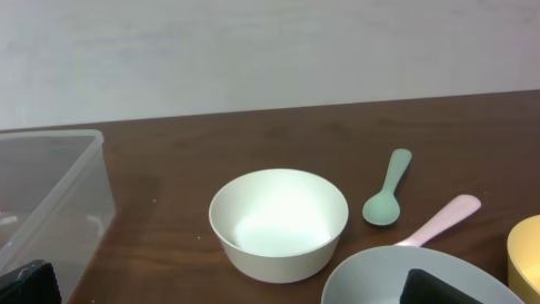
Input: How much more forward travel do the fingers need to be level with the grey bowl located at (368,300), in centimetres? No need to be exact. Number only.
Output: 13
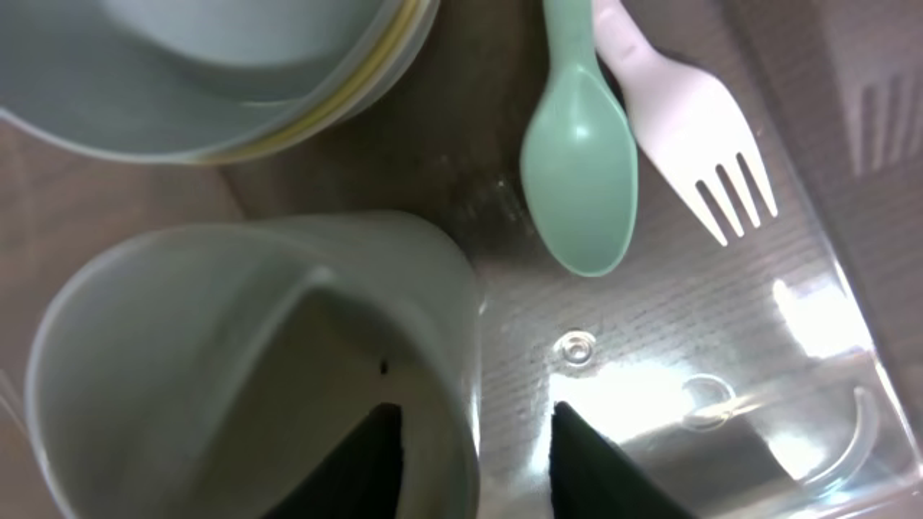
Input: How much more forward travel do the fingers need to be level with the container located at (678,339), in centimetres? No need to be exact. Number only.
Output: 5
